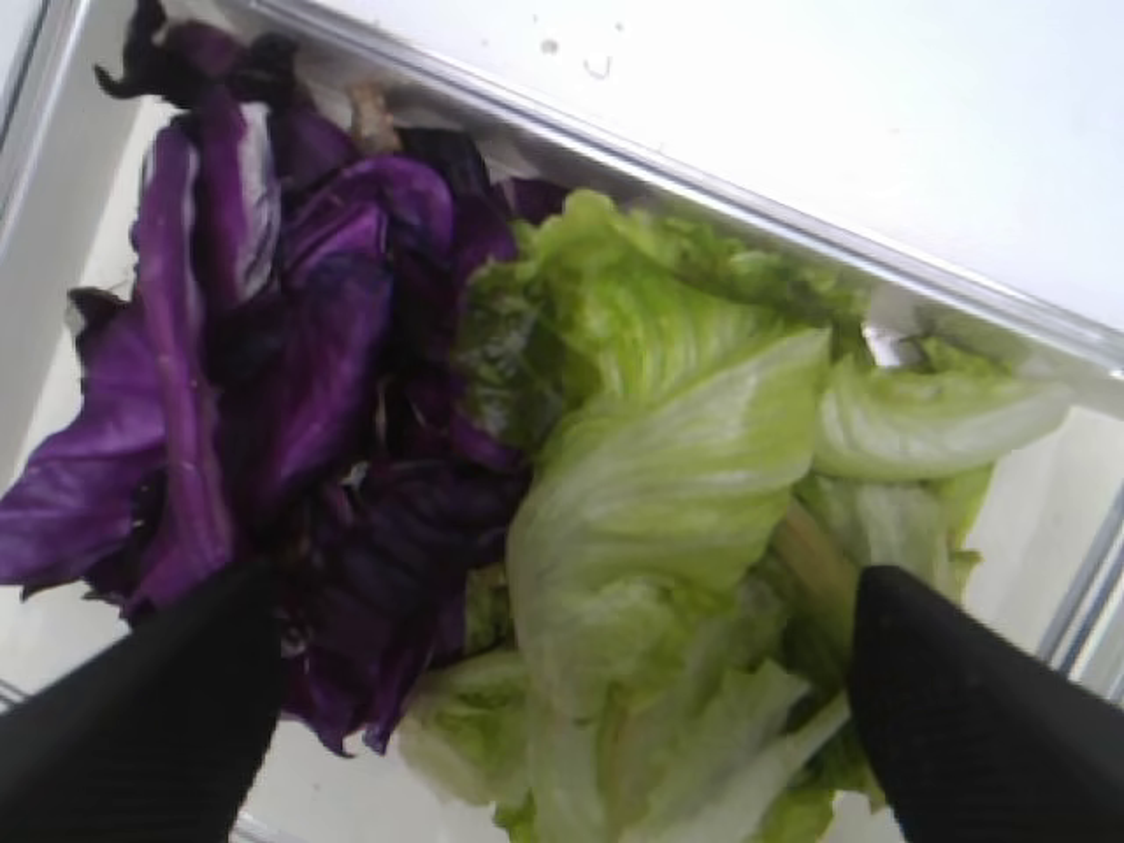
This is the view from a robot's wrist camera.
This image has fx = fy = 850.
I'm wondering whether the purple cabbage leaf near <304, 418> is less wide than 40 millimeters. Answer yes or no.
yes

